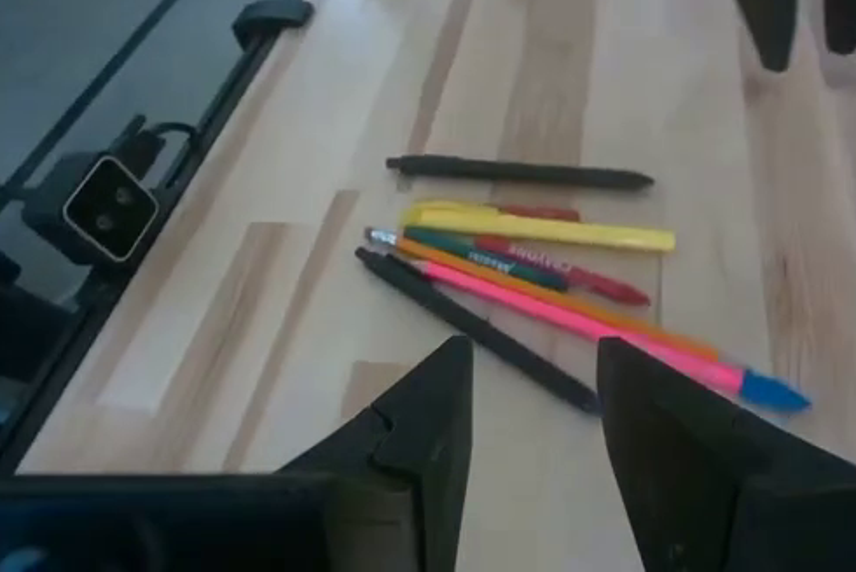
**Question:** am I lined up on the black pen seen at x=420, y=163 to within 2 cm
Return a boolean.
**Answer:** False

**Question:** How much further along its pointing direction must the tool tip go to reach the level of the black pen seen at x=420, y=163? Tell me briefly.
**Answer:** 22.0 cm or so.

